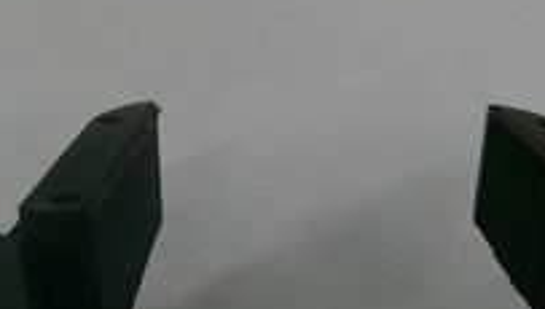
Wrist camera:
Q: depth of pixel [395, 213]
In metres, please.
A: 0.129 metres
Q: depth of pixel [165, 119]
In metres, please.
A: 0.146 metres
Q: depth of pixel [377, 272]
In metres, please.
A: 0.122 metres
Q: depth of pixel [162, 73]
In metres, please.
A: 0.155 metres
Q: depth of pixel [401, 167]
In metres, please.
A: 0.137 metres
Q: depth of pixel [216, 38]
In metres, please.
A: 0.162 metres
